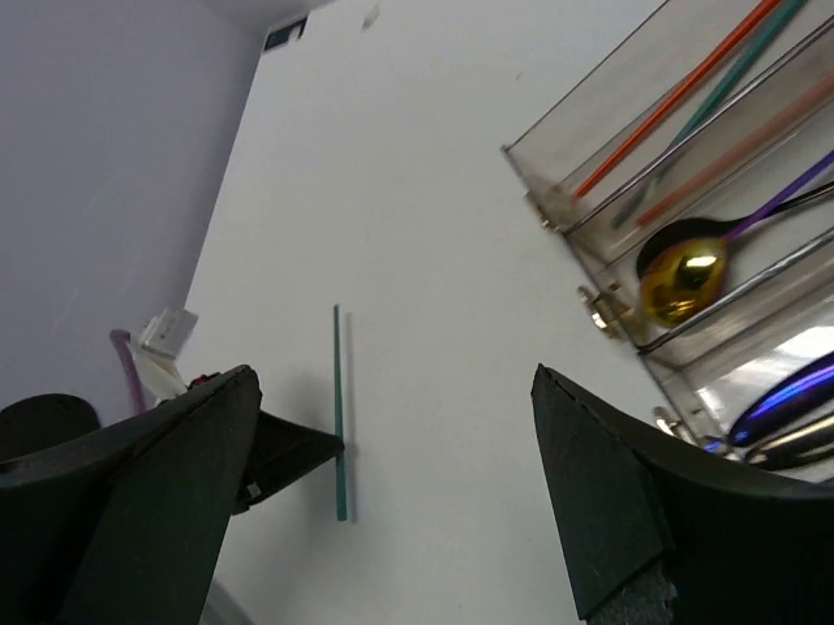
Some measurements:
The estimated depth of the purple handle from the camera is 25.9 centimetres.
Measured from the fingertips, the orange chopstick @ (675, 97) is 28.6 centimetres away.
